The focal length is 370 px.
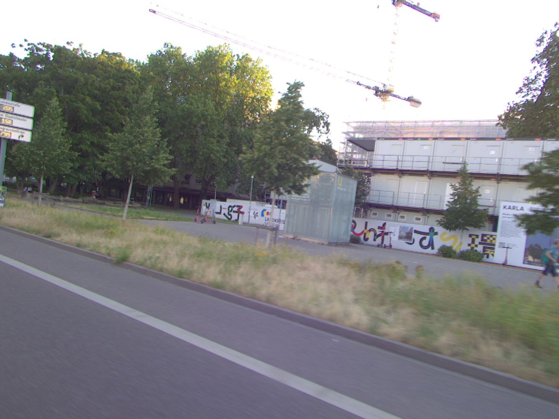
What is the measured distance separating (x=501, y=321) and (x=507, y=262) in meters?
21.3

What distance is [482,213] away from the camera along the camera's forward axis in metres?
22.7

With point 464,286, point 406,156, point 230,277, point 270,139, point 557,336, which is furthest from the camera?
point 406,156

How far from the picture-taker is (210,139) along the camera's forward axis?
50.3 metres

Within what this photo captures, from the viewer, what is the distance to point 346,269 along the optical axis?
9.35 m

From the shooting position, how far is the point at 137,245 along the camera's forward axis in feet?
34.9

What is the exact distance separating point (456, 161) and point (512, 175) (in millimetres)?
4258

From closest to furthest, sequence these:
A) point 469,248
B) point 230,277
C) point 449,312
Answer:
point 449,312 < point 230,277 < point 469,248

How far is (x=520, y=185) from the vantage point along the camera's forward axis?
81.8 ft

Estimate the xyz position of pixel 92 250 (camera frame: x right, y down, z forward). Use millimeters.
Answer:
(-4852, 1038, 10178)

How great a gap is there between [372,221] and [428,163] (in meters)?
6.19

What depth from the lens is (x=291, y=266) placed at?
365 inches

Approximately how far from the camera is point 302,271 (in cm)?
880

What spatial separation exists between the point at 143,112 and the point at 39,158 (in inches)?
344

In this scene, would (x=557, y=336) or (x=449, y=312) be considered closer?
(x=557, y=336)

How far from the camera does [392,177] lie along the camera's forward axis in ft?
100

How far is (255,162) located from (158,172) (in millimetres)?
7214

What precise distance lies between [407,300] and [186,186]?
75.4 m

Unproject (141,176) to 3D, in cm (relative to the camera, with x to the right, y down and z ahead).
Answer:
(-630, -144, 1779)

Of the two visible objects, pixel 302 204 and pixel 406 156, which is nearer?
pixel 302 204

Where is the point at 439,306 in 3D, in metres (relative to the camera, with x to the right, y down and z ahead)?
(2.71, 1.57, 6.05)

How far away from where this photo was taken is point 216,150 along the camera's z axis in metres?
49.9

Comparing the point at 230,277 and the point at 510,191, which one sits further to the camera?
the point at 510,191
